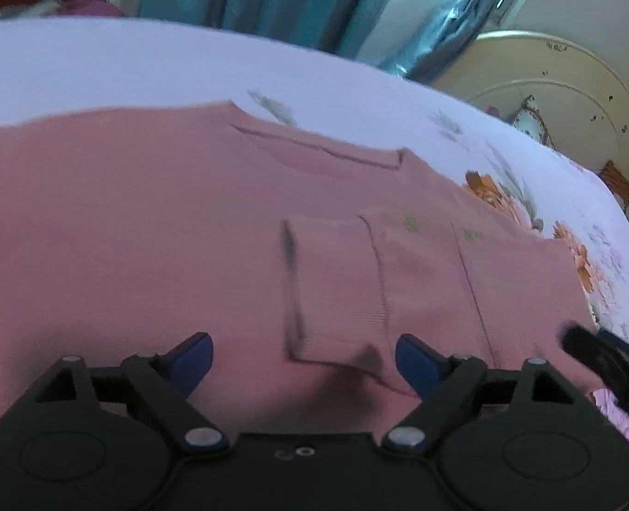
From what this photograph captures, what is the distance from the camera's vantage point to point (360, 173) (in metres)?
0.275

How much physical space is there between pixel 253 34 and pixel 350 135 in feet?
3.431

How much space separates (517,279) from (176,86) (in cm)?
35.6

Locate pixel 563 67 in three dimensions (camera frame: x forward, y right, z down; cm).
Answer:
(105.9, 111.2, -83.6)

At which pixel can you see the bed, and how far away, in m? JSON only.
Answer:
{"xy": [175, 64], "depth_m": 0.290}

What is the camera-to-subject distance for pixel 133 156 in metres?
0.205

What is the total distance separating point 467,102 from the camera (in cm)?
128.2

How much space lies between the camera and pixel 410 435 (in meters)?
0.060

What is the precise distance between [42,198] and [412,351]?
0.219 m

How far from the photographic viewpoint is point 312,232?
0.721ft

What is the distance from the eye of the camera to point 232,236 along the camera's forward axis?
197 millimetres

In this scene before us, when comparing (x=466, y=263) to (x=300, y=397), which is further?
(x=466, y=263)

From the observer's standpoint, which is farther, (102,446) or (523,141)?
(523,141)

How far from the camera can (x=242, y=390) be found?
0.149 metres

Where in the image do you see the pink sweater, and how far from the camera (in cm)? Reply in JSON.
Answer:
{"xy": [128, 230], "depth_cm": 17.4}

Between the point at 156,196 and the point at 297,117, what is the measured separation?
0.159m

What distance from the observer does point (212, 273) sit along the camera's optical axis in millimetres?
179

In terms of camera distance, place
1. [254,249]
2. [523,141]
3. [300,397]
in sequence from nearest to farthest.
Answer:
[300,397]
[254,249]
[523,141]

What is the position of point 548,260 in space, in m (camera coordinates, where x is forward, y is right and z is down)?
(0.311, 0.254, 0.005)

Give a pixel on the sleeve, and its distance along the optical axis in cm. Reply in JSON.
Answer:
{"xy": [351, 286], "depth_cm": 20.7}
